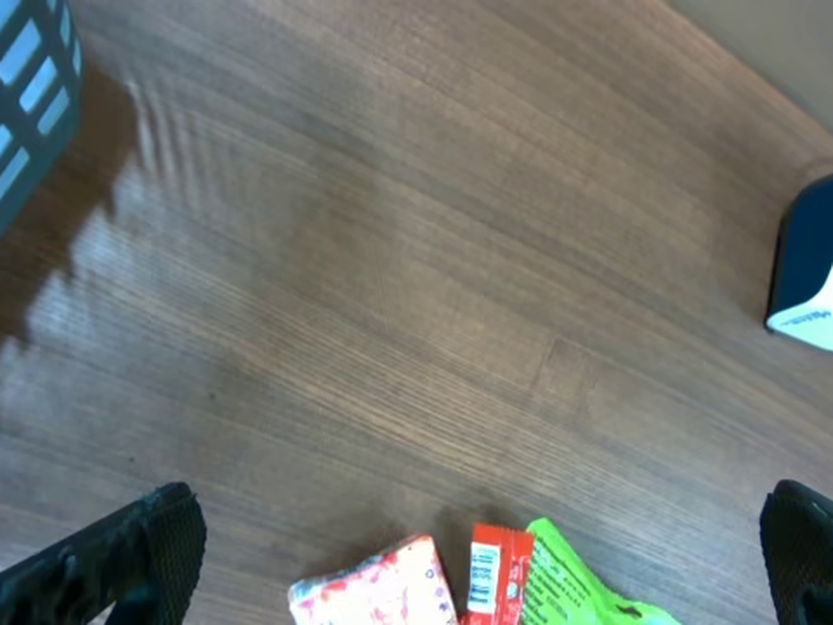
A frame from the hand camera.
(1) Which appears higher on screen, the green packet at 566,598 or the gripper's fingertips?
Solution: the gripper's fingertips
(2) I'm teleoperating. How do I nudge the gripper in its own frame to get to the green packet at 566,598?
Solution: right by 4.5 centimeters, down by 20.9 centimeters and forward by 14.2 centimeters
